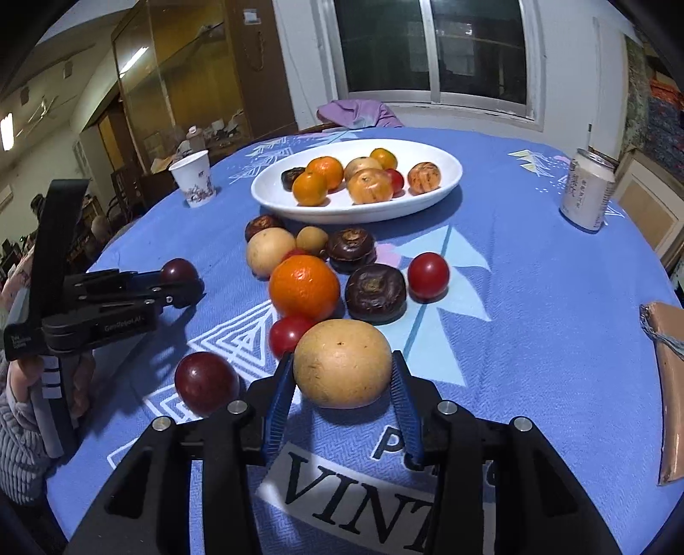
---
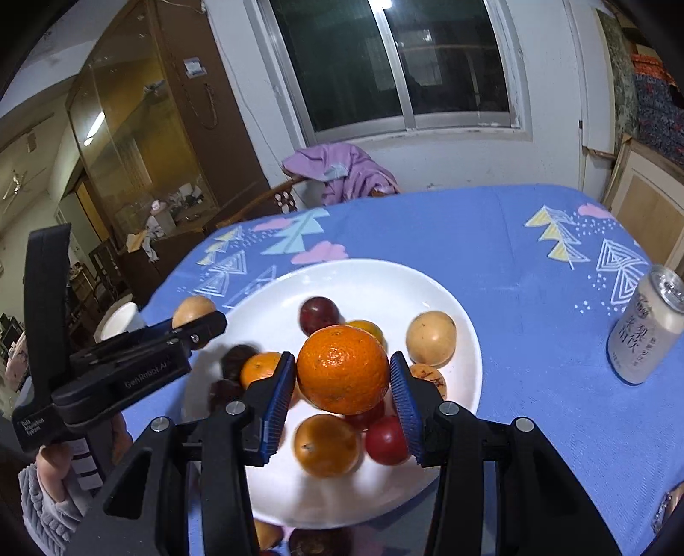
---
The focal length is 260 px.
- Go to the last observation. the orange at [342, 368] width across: 0.04 m
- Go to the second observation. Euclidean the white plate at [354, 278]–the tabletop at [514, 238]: 0.22 m
